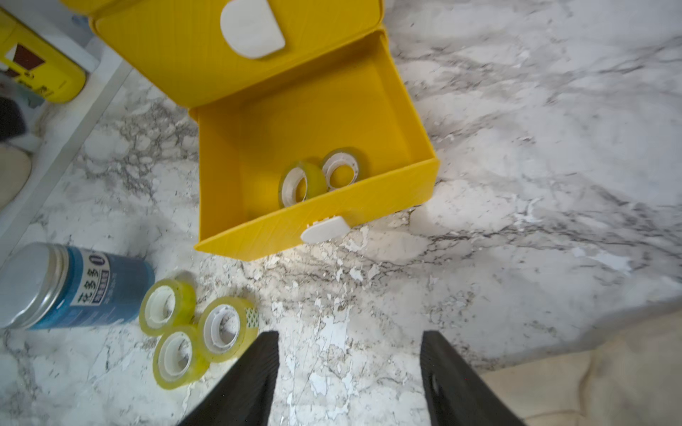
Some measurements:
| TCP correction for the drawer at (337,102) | left 0.8 cm, then up 7.0 cm |
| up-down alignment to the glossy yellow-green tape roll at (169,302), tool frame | down 9.8 cm |
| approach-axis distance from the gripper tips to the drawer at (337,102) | 22.6 cm |
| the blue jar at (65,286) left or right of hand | left |
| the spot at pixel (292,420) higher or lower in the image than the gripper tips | lower |
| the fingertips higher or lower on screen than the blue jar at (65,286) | lower |
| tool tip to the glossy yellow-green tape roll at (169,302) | 23.4 cm |
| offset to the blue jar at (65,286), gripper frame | left 22.3 cm, then down 4.7 cm, then forward 8.1 cm |
